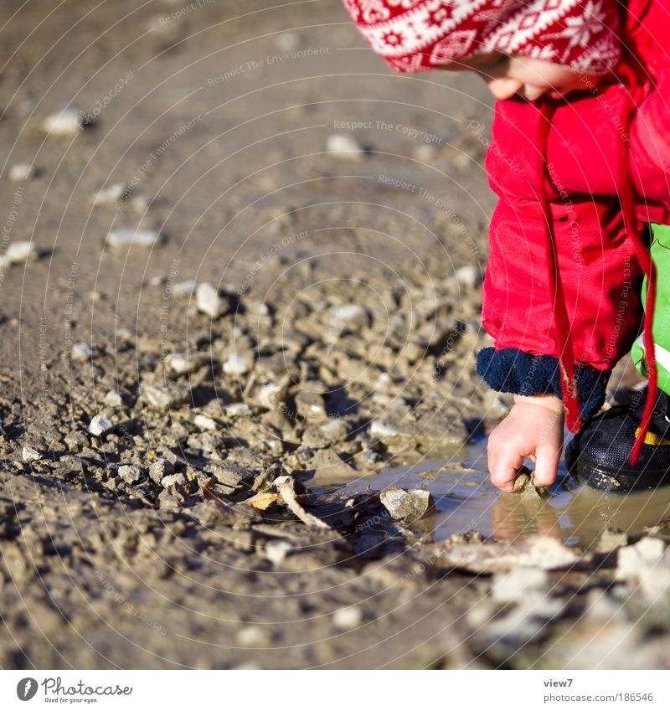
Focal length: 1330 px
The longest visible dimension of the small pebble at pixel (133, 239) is 7cm.
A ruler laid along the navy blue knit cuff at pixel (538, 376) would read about 11cm.
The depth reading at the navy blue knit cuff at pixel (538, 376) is 110cm.
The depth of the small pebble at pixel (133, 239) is 159cm.
